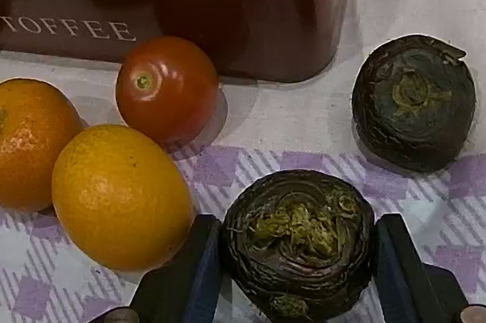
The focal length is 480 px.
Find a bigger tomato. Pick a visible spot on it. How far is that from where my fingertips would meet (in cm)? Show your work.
Where the fingertips would meet: pixel (300, 238), depth ~ 12.9 cm
Bigger tomato: pixel (167, 78), depth ~ 12.6 cm
Ahead = object depth - fingertip depth = 12.6 - 12.9 = -0.3 cm
Right of the fingertips ~ -3.6 cm
Down from the fingertips ~ -4.4 cm
Straight-line distance = sqrt(ahead**2 + right**2 + down**2) = sqrt((-0.3)**2 + (-3.6)**2 + (-4.4)**2) = 5.7 cm
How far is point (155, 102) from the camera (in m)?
0.126
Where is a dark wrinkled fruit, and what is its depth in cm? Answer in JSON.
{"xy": [297, 232], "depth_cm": 10.6}
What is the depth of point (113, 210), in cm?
10.8
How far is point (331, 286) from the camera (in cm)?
10.4
